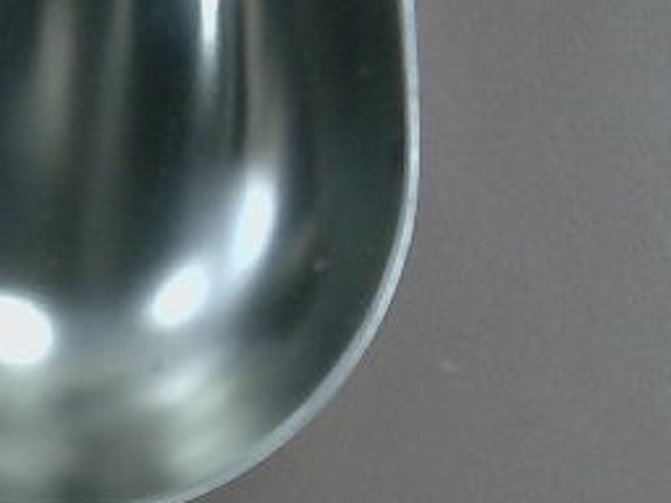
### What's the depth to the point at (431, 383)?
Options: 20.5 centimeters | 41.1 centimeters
20.5 centimeters

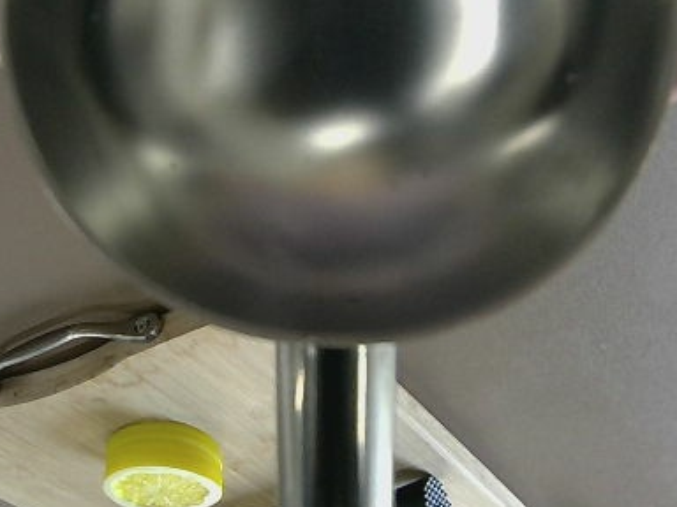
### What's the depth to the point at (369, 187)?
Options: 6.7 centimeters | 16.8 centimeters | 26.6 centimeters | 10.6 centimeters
10.6 centimeters

